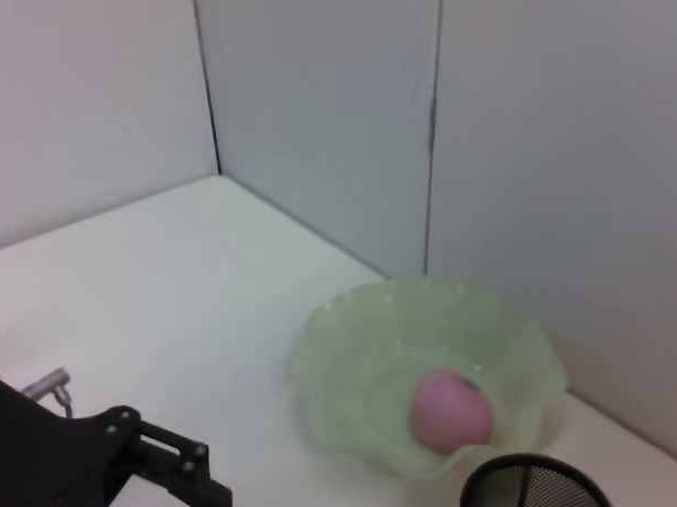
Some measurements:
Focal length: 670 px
At what distance from the camera does the point at (351, 281) appear (cm)?
Answer:
71.6
How far is the point at (65, 199) from me, looking through this camera (cm)?
Answer:
83.2
Estimate the distance that separates the point at (350, 23) and the point at (458, 127). I need it in cm.
Answer:
14.7
